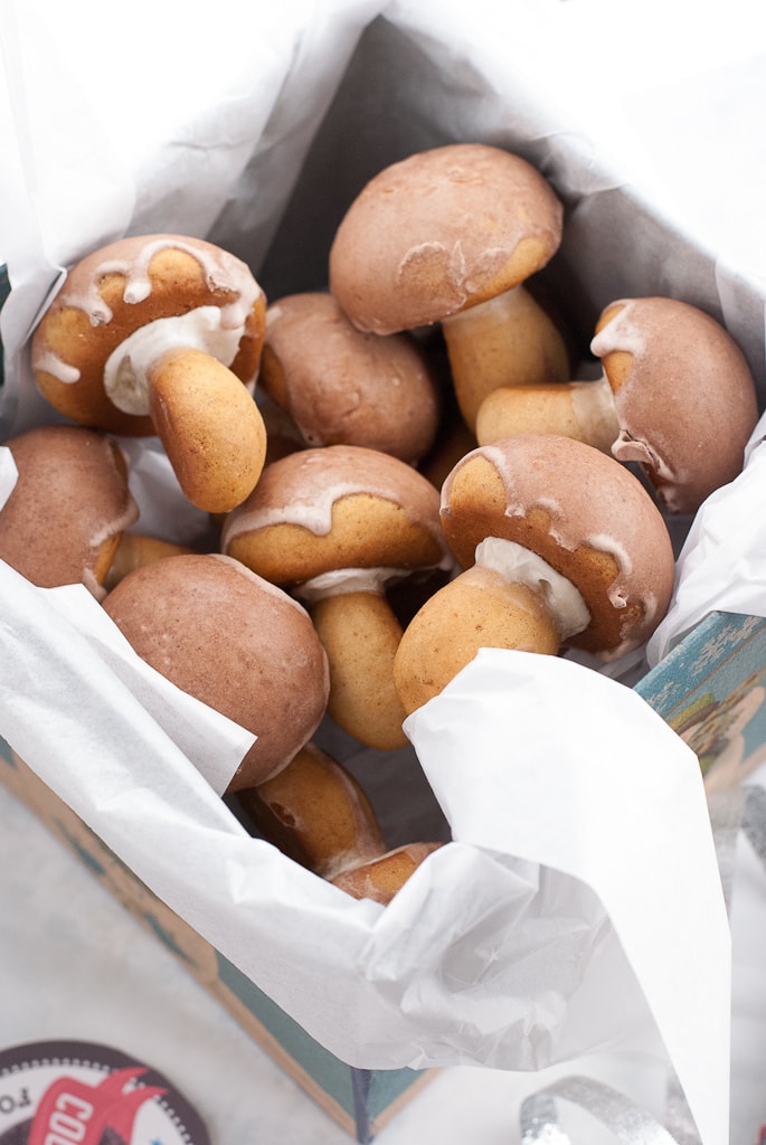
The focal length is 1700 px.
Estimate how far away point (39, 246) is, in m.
0.321
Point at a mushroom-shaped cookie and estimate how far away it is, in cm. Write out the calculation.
Position in the image: (344, 565)
Edges: (320, 447), (384, 748)
Span in the image = √((384 − 320)² + (748 − 447)²) = 308 px
Real span ≈ 5.7 cm
Depth = focal length × real span / span in the image = 1700 × 5.7 / 308 = 31.5 cm
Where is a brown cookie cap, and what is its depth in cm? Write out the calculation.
Position in the image: (229, 651)
Edges: (144, 566), (312, 732)
Span in the image = √((312 − 144)² + (732 − 566)²) = 236 px
Real span ≈ 4.2 cm
Depth = focal length × real span / span in the image = 1700 × 4.2 / 236 = 30.3 cm
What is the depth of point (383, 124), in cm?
37.9
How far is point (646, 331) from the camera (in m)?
0.320
